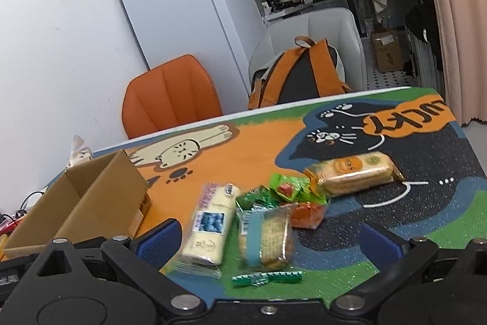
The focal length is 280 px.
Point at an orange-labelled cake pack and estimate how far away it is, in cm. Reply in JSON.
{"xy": [354, 171], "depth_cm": 28.4}
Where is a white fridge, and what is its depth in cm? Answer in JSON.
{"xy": [193, 19], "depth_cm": 114.8}
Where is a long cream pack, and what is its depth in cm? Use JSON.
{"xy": [208, 224], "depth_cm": 28.8}
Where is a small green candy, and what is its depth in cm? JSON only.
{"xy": [266, 278], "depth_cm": 23.1}
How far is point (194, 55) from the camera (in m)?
1.239
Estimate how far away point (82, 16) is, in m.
0.978
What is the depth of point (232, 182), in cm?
40.2
